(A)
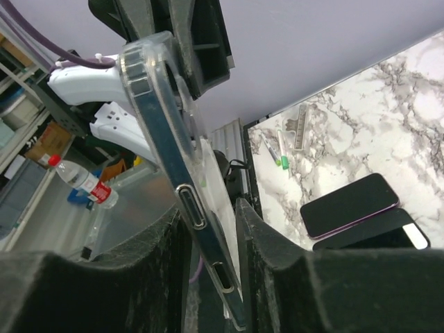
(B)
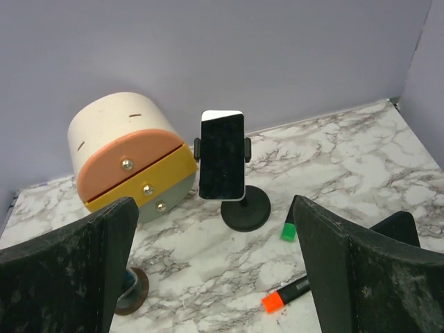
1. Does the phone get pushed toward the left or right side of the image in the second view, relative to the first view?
left
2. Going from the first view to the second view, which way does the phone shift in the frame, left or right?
left
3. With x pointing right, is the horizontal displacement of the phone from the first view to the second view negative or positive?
negative
